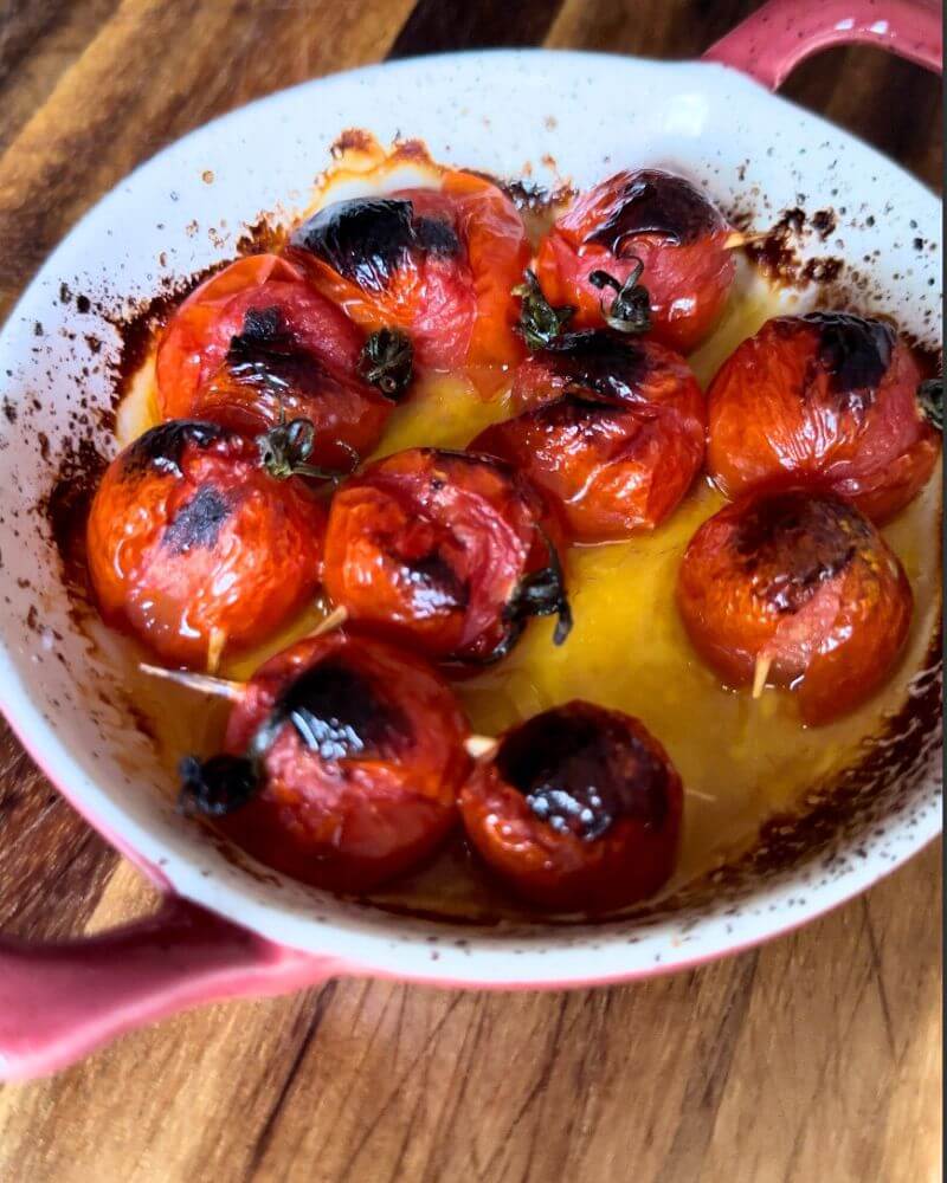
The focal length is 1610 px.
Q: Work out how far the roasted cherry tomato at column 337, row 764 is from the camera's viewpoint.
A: ~21.1 centimetres
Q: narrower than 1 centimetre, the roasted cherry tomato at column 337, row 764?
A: No
